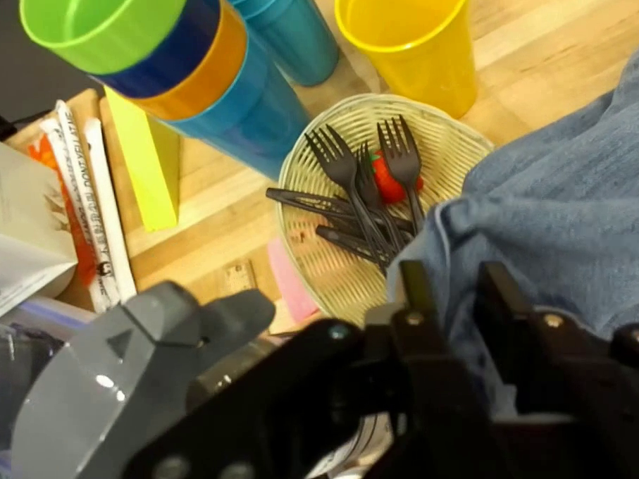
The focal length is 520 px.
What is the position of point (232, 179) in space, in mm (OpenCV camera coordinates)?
(-82, -58, 503)

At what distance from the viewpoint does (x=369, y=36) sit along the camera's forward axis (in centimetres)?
35.3

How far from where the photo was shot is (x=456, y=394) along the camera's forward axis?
9.0cm

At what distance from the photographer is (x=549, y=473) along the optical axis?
0.262 feet

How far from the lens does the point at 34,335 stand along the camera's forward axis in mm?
424

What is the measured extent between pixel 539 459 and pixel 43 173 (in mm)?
547

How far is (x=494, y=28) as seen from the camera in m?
0.431

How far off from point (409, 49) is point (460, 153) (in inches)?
3.96

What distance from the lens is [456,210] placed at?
17.7cm

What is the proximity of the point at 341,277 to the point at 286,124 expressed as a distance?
125 mm

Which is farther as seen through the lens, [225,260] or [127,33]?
[225,260]

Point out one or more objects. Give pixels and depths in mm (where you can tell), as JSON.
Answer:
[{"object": "grey-headed spray bottle", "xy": [115, 389]}, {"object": "yellow cup", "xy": [435, 68], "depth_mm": 332}]

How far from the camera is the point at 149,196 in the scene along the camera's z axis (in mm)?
517

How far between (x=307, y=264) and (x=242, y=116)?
11.9cm

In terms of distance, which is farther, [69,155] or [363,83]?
[69,155]

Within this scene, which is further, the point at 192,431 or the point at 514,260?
the point at 514,260

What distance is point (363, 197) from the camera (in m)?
0.391

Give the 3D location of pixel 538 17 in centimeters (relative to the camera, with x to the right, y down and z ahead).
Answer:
(18.2, -18.5, 41.6)
